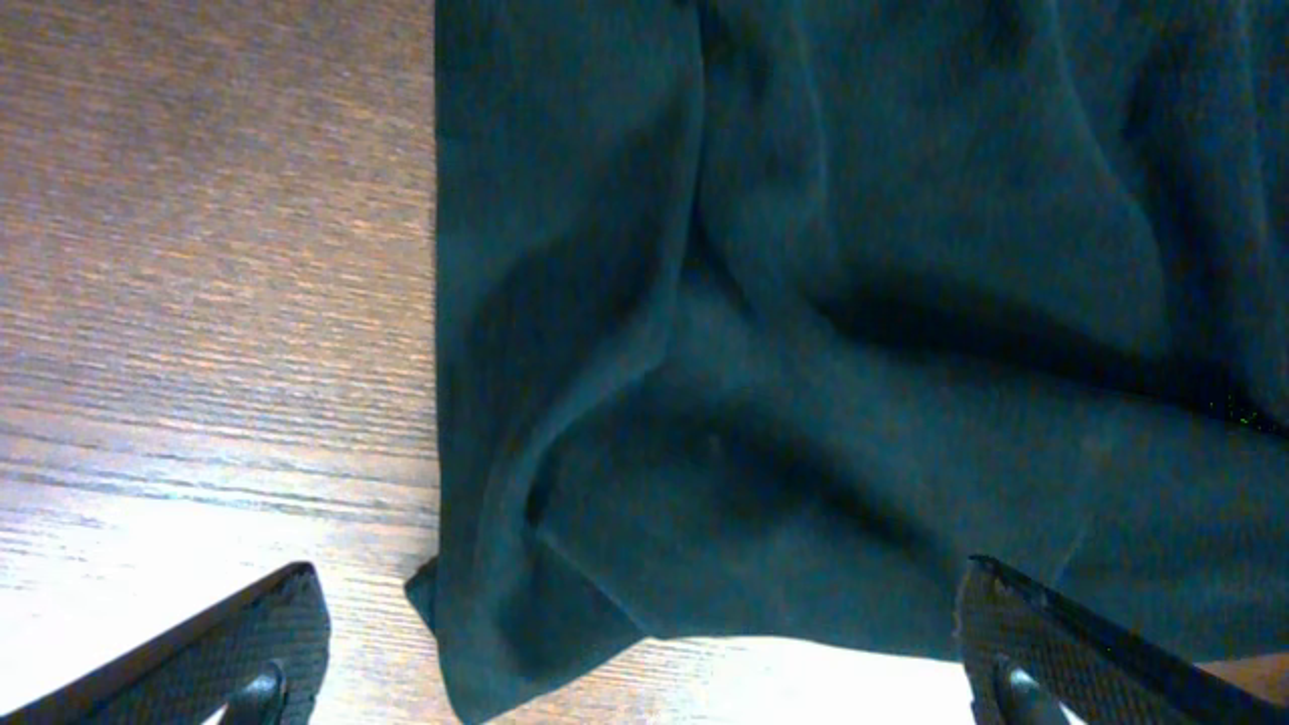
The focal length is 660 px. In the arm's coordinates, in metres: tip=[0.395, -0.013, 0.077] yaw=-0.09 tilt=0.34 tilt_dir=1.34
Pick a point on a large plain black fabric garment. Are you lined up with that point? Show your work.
Large plain black fabric garment: at (867, 238)
Spot straight below the gripper: (628, 451)
Error right in the picture ≈ 0.064 m
Error up in the picture ≈ 0.058 m
Picture right, in the arm's axes = (cos(yaw), sin(yaw)) = (cos(-0.09), sin(-0.09)) = (0.996, -0.090)
Picture up, in the arm's axes = (-sin(yaw), cos(yaw)) = (0.090, 0.996)
Move = error right · picture right + error up · picture up = 0.064 · (0.996, -0.090) + 0.058 · (0.090, 0.996) = (0.069, 0.052) m
Goal = tip + move = (0.395, -0.013) + (0.069, 0.052) = (0.464, 0.039) m
Distance to move = √(0.069² + 0.052²) = 0.086 m
Lined up (within 0.02 m)? 0.086 ≥ 0.02, so no
